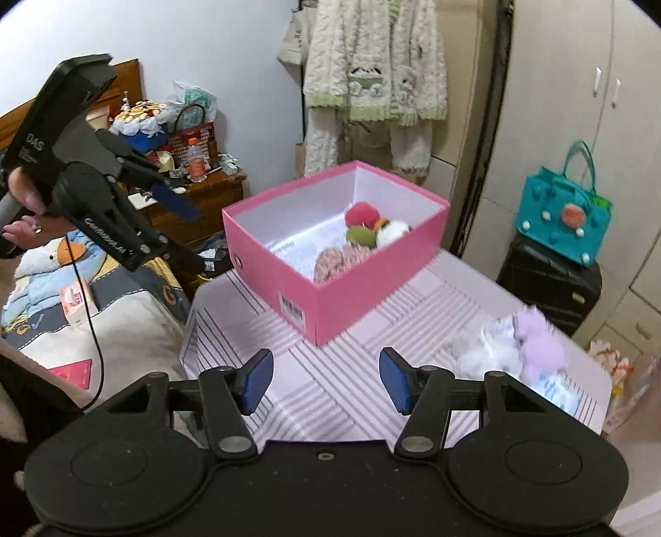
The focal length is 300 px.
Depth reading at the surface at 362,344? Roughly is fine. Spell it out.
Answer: Thirty-nine centimetres.
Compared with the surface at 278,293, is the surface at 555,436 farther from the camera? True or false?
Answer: False.
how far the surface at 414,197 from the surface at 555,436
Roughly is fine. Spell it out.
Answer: Forty-nine centimetres.
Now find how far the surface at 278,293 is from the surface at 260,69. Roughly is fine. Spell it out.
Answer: One hundred thirty-four centimetres.
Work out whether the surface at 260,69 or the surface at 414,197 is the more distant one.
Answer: The surface at 260,69.
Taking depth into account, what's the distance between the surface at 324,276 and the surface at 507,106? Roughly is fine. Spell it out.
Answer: Ninety-three centimetres.
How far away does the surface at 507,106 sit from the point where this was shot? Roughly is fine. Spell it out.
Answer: Seventy-seven centimetres.
